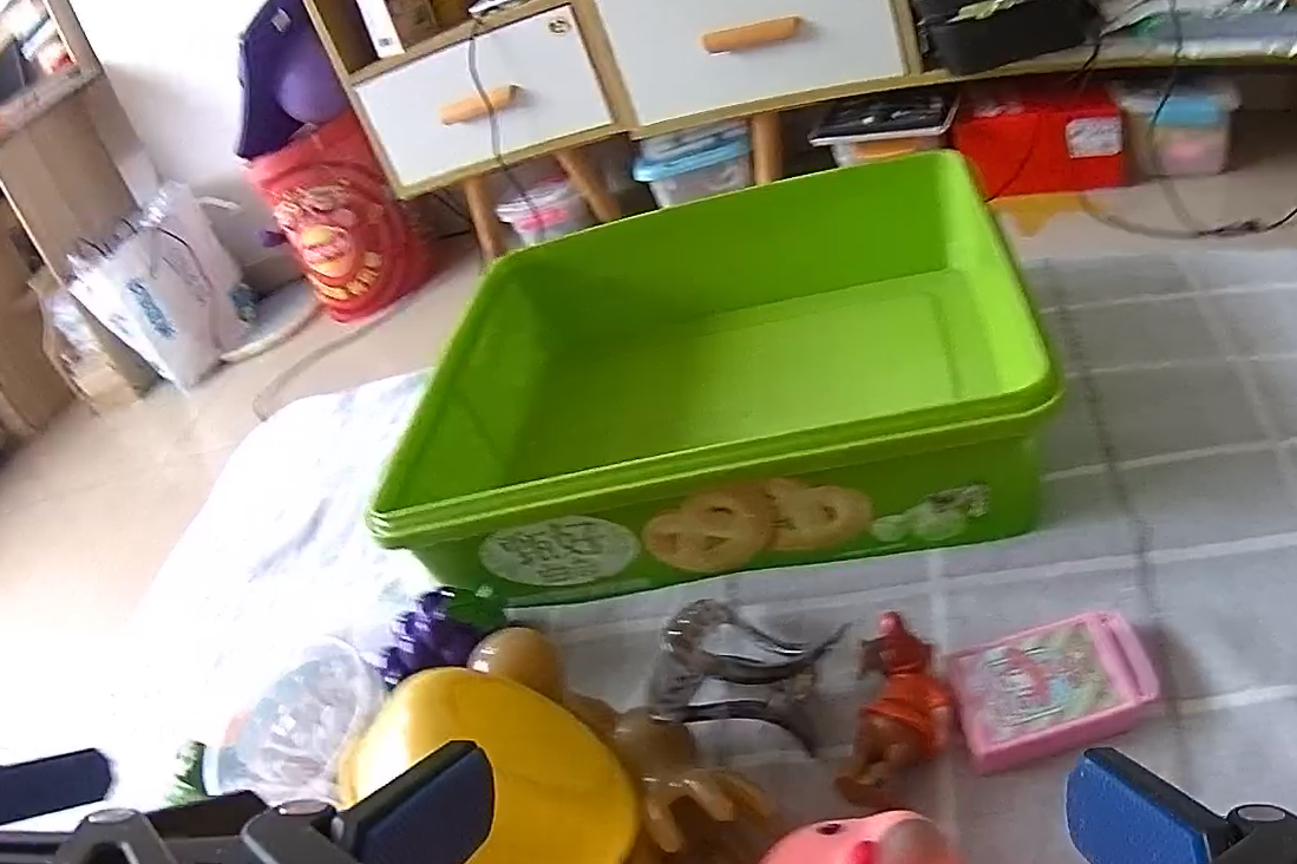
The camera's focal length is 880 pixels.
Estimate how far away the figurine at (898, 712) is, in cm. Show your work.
Physical size ≈ 2.8 cm
Endpoints: (862, 706), (956, 724)
Apparent size = sqrt((956 - 862)^2 + (724 - 706)^2) = 96 px
Depth = focal length * physical size / apparent size = 880 * 2.8 / 96 = 25.7 cm
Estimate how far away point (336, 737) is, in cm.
23.7
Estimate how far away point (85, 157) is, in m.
1.328
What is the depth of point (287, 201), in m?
1.224
